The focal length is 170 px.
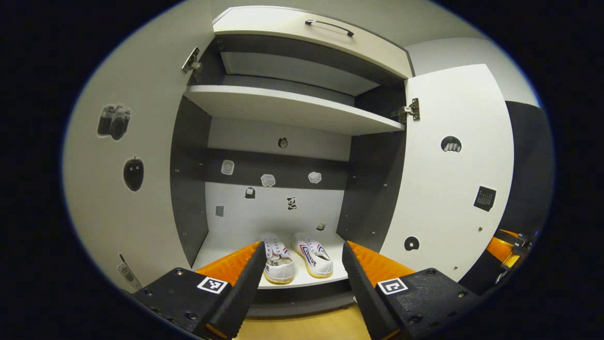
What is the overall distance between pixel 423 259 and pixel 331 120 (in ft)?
1.398

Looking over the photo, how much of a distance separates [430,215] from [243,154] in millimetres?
528

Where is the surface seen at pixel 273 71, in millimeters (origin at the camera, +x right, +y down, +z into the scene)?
(-89, -344, 422)

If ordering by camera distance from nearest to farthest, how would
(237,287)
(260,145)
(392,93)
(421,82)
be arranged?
1. (237,287)
2. (421,82)
3. (392,93)
4. (260,145)

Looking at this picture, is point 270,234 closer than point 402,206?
No

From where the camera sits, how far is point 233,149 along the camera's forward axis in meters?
0.488

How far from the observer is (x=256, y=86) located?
0.464 m

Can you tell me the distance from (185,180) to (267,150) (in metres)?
0.274

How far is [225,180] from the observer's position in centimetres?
49.3

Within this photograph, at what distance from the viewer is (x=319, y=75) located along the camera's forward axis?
419mm

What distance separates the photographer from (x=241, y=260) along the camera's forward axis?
102 millimetres

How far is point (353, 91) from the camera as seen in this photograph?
50.3cm

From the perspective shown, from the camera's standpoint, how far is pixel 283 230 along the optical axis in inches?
21.96

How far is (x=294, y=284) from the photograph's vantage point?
295mm

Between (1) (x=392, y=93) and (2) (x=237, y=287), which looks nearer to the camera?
(2) (x=237, y=287)

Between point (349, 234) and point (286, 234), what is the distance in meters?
0.224

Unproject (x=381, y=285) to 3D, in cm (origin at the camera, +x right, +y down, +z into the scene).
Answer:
(4.3, 7.1, 6.1)
